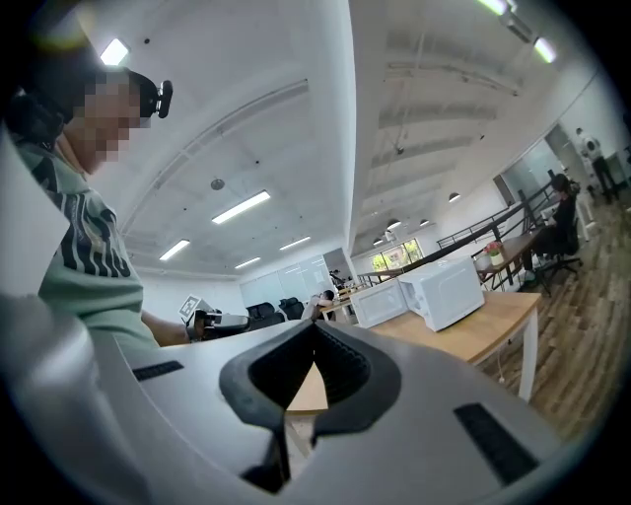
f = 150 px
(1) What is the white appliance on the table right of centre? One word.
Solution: Microwave
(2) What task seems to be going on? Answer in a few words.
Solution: Using grippers near an open microwave
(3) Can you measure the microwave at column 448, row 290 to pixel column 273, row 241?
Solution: About 6.52 m apart.
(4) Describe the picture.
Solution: A fisheye view past a gripper's jaws shows a bright office with a person in a green shirt on the left, a white microwave with its door open on a wooden table, and other people in the background.
